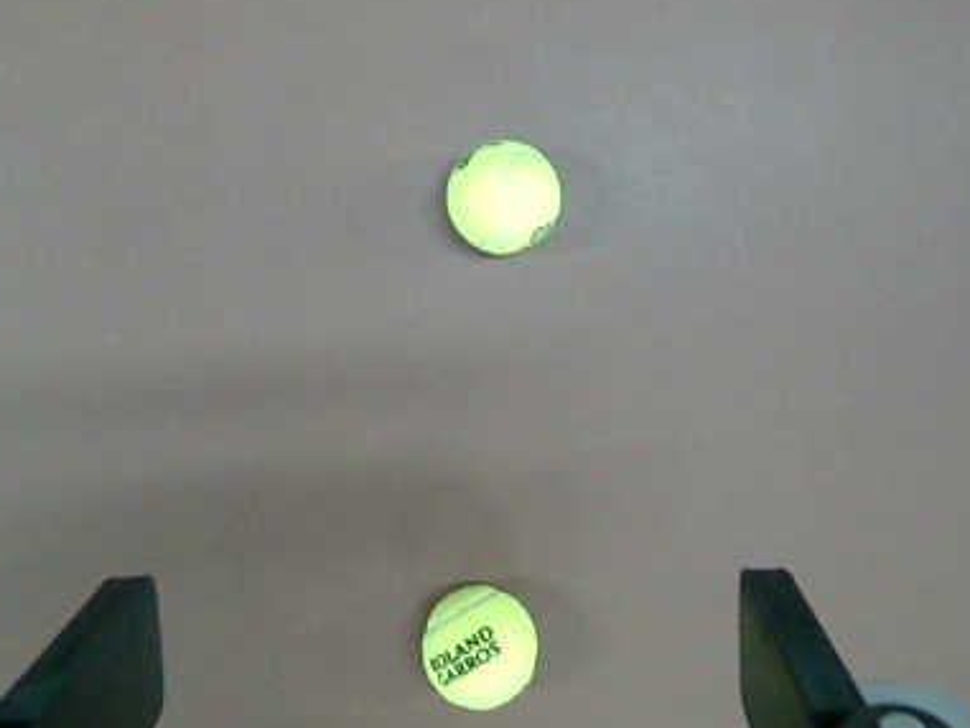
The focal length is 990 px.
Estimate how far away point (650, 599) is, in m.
0.62
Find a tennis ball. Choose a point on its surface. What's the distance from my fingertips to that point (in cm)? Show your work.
Where the fingertips would meet: at (450, 589), depth ≈ 16.4 cm
Tennis ball: at (477, 635), depth ≈ 55.5 cm
Forward = object depth − fingertip depth = 55.5 − 16.4 = 39.1 cm
Right of the fingertips ≈ -1.1 cm
Down from the fingertips ≈ 16.9 cm
Distance = √(forward² + right² + down²) = √(39.1² + (-1.1)² + 16.9²) = 42.6 cm
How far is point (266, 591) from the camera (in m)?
0.61
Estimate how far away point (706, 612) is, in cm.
61.7
